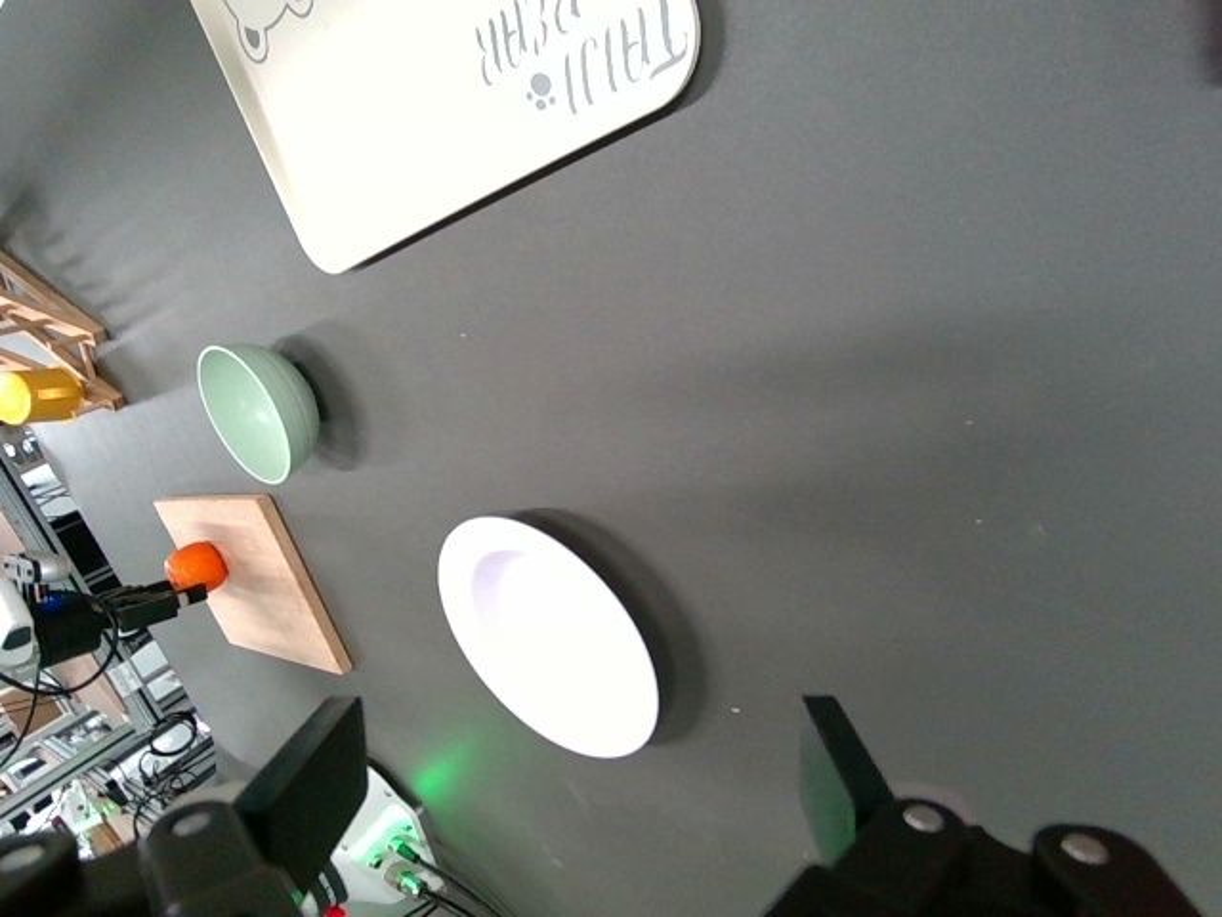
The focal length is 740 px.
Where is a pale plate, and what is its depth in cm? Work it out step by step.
Pixel: (548, 635)
Edge pixels: (448, 537), (649, 738)
Size in pixels = sqrt((649 - 448)^2 + (738 - 537)^2) = 284 px
True size ≈ 21.7 cm
Depth = focal length * true size / size in pixels = 740 * 21.7 / 284 = 56.5 cm
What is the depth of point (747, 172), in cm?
35.9
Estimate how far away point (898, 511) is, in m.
0.39
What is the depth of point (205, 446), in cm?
88.7
